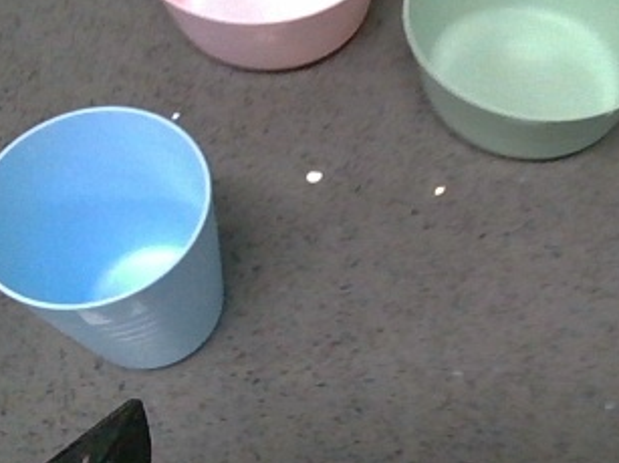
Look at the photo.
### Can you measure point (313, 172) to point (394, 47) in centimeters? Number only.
8.4

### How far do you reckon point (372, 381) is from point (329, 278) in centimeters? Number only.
4.8

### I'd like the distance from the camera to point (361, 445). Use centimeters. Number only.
29.9

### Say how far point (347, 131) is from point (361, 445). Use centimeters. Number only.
14.7

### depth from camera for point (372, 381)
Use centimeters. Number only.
31.1

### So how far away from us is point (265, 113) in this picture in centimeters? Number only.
38.3

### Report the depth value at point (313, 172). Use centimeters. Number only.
36.4

